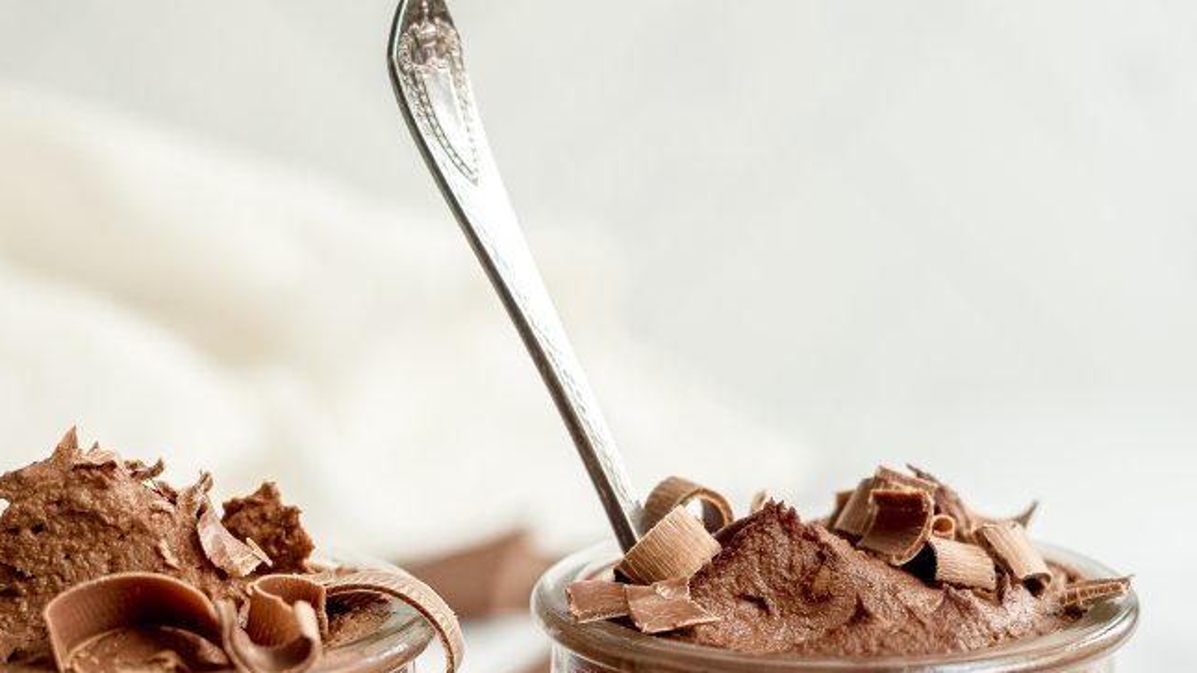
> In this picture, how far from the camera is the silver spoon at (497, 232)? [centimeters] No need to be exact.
46 centimeters.
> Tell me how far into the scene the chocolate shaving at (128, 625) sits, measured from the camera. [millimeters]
420 millimeters.
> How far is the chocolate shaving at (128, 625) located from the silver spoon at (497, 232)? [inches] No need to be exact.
3 inches.
